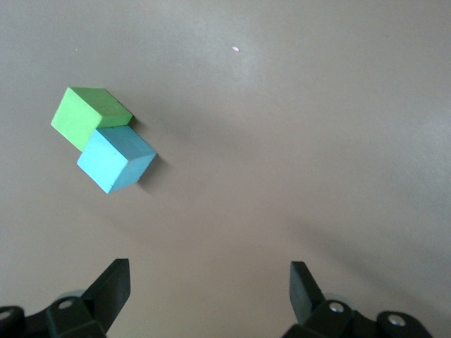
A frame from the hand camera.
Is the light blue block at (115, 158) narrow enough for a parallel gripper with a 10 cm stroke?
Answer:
yes
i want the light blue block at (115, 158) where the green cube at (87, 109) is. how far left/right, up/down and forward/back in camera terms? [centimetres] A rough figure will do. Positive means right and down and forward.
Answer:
-3, -6, 0
